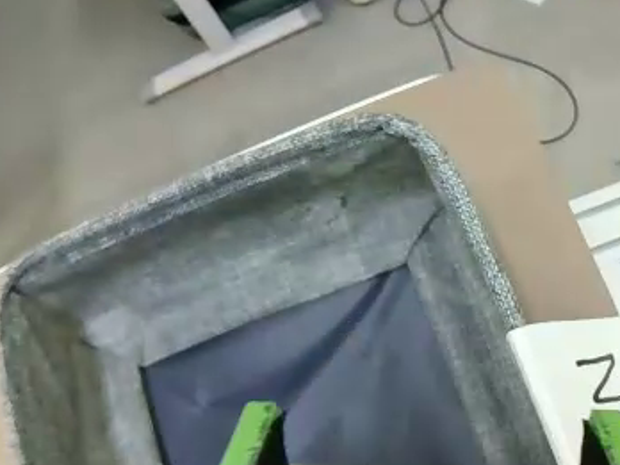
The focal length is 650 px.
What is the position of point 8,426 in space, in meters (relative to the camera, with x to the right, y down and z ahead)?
(-0.135, 0.082, 0.256)

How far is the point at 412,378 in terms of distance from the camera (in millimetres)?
311

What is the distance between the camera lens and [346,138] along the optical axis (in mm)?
274

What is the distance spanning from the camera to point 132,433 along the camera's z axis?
33.1cm

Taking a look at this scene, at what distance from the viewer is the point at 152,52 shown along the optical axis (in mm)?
1638

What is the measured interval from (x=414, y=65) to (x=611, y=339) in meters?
1.19

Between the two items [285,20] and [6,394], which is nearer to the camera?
[6,394]

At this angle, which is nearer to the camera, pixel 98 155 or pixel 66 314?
pixel 66 314

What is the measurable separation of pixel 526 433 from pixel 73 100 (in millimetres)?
1656

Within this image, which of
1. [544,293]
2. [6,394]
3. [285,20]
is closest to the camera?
[6,394]

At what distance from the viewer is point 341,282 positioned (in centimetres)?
33.7

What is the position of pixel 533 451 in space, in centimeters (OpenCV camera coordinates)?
(10.1, 10.0, 27.1)

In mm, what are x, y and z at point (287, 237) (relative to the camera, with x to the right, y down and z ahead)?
(-12, 3, 332)

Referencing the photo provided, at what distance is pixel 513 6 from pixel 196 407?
128.0 cm

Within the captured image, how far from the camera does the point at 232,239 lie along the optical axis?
32.7 cm

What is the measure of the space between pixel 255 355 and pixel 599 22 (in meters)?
1.25

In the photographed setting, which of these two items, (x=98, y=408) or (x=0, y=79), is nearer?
(x=98, y=408)

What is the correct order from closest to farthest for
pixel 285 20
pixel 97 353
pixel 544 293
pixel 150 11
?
pixel 544 293, pixel 97 353, pixel 285 20, pixel 150 11

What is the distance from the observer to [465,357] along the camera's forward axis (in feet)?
0.99

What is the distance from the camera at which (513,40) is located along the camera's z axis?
4.302ft

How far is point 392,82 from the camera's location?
1368 millimetres

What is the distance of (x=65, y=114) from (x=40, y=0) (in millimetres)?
563

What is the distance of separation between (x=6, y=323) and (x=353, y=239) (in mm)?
177
